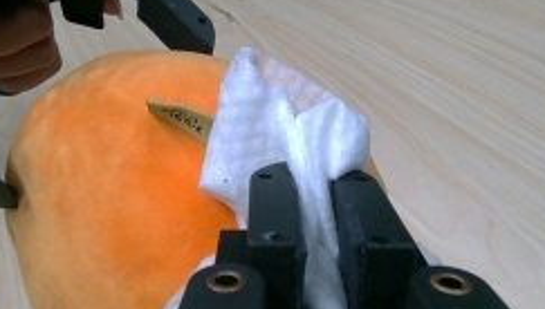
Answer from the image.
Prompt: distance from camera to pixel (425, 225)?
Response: Close to 222 millimeters.

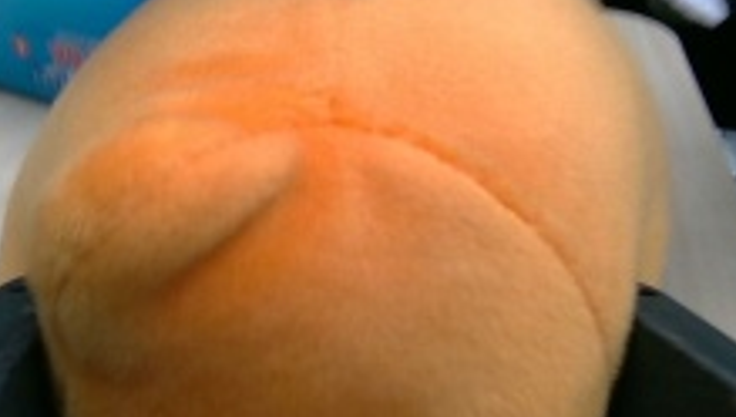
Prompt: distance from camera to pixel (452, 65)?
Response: Close to 76 millimeters.

